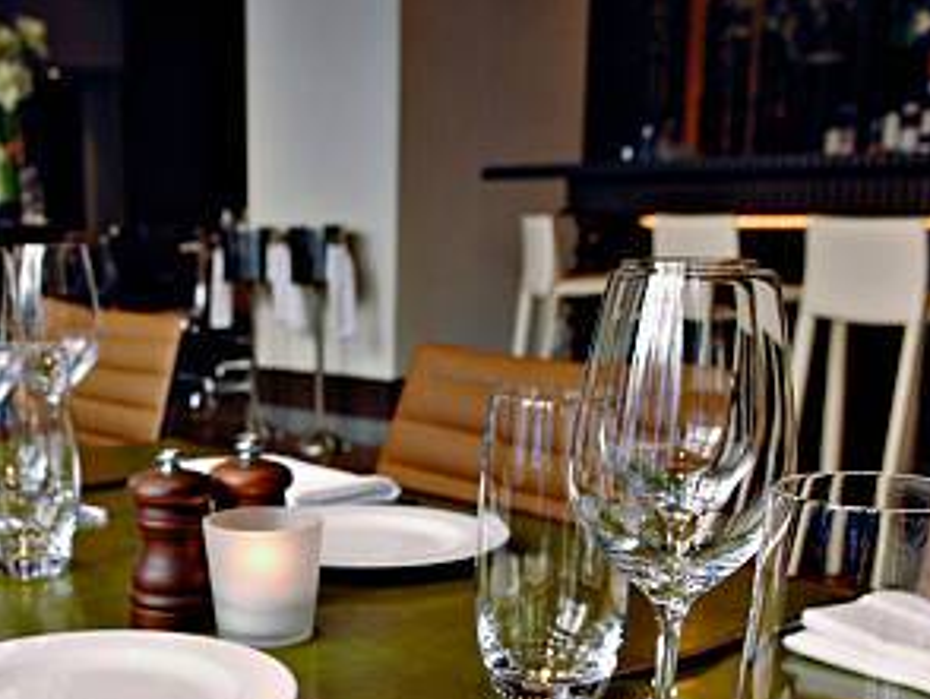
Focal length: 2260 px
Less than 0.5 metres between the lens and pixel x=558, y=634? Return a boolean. false
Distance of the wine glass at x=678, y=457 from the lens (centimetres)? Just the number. 89.6
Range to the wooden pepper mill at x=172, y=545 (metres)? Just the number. 1.130
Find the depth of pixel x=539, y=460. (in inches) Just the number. 38.9
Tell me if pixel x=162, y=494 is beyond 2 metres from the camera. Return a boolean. false
